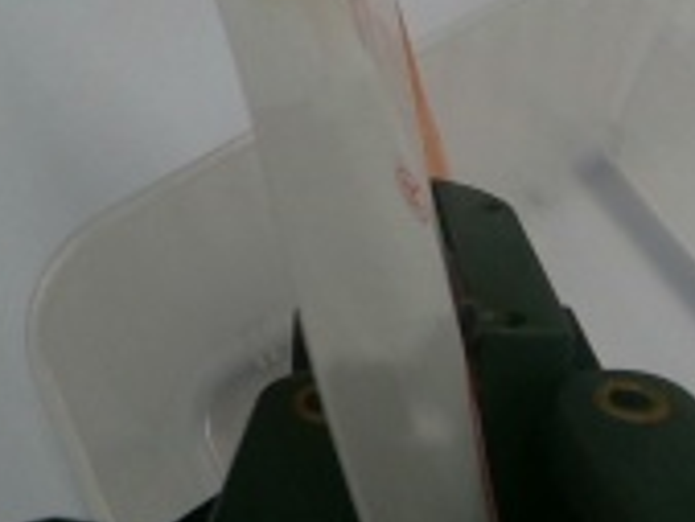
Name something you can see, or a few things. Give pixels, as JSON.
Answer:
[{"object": "packet", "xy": [339, 182]}]

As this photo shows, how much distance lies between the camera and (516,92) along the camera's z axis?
228 millimetres

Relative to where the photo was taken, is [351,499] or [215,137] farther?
[215,137]

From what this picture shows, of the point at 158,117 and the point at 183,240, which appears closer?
the point at 183,240

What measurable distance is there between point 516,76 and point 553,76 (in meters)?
0.014

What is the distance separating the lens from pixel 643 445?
0.068 metres

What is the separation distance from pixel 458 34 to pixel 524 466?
5.32 inches

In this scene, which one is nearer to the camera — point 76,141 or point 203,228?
point 203,228

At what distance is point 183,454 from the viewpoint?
253mm

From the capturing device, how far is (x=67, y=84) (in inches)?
12.21

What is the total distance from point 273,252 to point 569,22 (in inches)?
3.63

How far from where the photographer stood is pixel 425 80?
0.202m

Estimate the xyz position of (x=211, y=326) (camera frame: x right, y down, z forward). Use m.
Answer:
(-0.036, 0.017, 0.237)

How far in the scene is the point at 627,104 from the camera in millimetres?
255

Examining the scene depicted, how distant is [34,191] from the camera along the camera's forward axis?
0.294 meters

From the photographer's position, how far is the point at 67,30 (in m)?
0.320

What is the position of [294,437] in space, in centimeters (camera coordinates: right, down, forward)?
(-0.4, 1.4, 7.3)

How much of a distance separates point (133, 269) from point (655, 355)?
14.9cm
